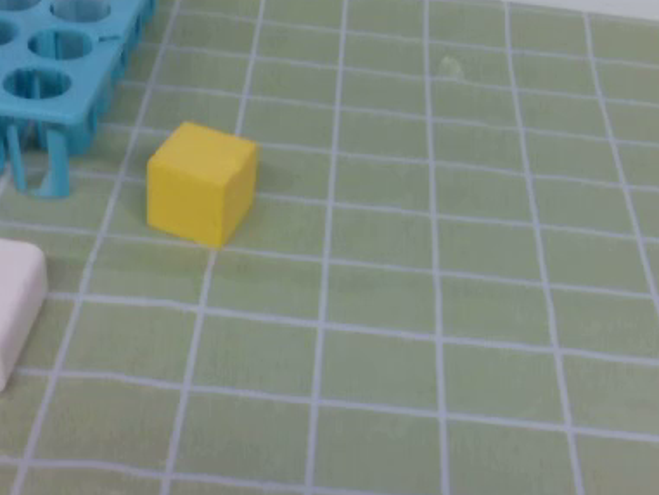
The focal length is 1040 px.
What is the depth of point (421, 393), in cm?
39.9
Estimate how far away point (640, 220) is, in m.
0.498
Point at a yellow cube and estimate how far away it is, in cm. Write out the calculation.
Pixel: (201, 172)
Opposite edges: (183, 236), (215, 130)
Size in the image = sqrt((215 - 183)**2 + (236 - 130)**2) = 111 px
True size ~ 4.7 cm
Distance from the camera = focal length * true size / size in the image = 1040 * 4.7 / 111 = 44.0 cm
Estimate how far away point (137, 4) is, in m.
0.492
